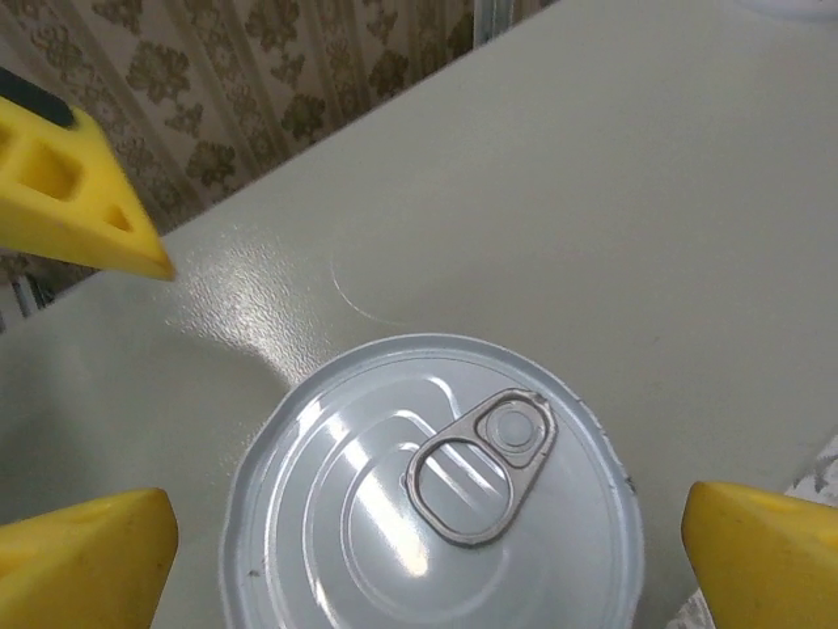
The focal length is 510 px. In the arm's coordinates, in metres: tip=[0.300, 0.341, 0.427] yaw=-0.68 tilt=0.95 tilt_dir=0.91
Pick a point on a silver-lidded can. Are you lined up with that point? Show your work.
Silver-lidded can: at (432, 484)
Where the gripper would land if lowered vertically: (429, 510)
Error right in the picture ≈ 0.001 m
Error up in the picture ≈ 0.006 m
Picture right, in the arm's axes = (cos(yaw), sin(yaw)) = (cos(-0.68), sin(-0.68)) = (0.778, -0.629)
Picture up, in the arm's axes = (-sin(yaw), cos(yaw)) = (0.629, 0.778)
Move = error right × picture right + error up × picture up = 0.001 × (0.778, -0.629) + 0.006 × (0.629, 0.778) = (0.005, 0.004) m
Goal = tip + move = (0.300, 0.341) + (0.005, 0.004) = (0.305, 0.345) m
Length of the move = √(0.005² + 0.004²) = 0.006 m
Lined up (within 0.02 m)? 0.006 < 0.02, so yes
